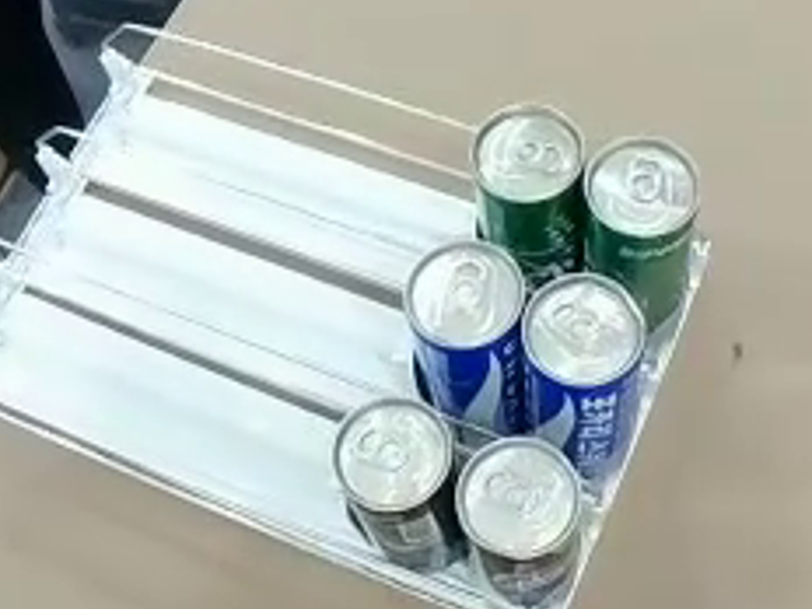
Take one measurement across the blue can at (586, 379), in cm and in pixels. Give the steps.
Real size ≈ 4.5 cm
Edges: (530, 379), (638, 379)
Size in the image = 638 - 530 = 108 px
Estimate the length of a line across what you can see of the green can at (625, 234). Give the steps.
Real size ≈ 4.5 cm
Edges: (589, 234), (691, 234)
Size in the image = 691 - 589 = 102 px
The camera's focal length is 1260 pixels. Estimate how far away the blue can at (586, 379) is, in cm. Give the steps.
Distance = focal length × real size / size in the image = 1260 × 4.5 / 108 = 52.5 cm
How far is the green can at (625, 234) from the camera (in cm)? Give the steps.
Distance = focal length × real size / size in the image = 1260 × 4.5 / 102 = 55.6 cm
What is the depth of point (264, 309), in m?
0.694
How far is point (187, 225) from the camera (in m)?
0.722
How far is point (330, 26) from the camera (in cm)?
76.9
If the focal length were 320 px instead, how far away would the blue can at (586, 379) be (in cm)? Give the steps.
Distance = focal length × real size / size in the image = 320 × 4.5 / 108 = 13.3 cm
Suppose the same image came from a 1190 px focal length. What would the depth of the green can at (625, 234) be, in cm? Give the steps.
Distance = focal length × real size / size in the image = 1190 × 4.5 / 102 = 52.5 cm
